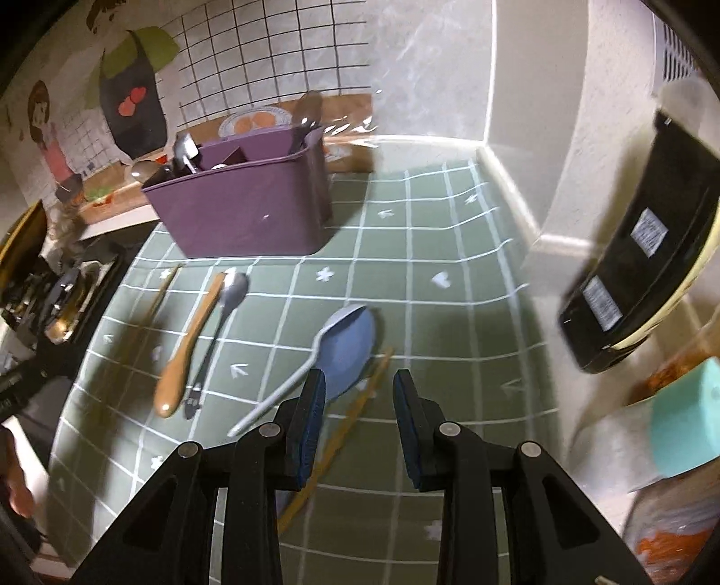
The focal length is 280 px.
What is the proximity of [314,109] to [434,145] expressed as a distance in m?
0.174

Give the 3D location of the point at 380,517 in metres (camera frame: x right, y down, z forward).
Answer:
(0.012, 0.122, 0.126)

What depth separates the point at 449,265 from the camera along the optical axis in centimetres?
23.5

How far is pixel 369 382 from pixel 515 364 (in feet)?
0.343

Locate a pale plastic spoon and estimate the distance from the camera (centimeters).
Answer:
(292, 382), 18.7 centimeters

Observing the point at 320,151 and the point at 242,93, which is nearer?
the point at 320,151

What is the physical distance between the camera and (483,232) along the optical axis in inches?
9.31

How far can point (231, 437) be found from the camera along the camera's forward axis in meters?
0.162

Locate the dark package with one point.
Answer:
[639, 265]

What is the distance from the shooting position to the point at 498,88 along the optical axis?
215mm

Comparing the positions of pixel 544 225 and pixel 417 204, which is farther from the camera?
pixel 417 204

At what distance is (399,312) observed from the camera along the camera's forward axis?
0.214 m

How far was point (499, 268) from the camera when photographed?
210 mm

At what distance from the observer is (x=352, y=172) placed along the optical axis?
0.350 metres

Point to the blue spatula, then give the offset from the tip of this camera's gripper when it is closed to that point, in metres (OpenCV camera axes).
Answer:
(348, 348), offset (-0.008, -0.007, 0.061)

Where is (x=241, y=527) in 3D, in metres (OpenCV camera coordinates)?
(-0.025, 0.047, 0.041)

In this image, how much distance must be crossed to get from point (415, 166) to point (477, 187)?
0.331 ft

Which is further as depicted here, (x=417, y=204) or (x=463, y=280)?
(x=417, y=204)

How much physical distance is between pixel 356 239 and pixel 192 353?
188 mm

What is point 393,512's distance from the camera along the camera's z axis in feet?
0.417
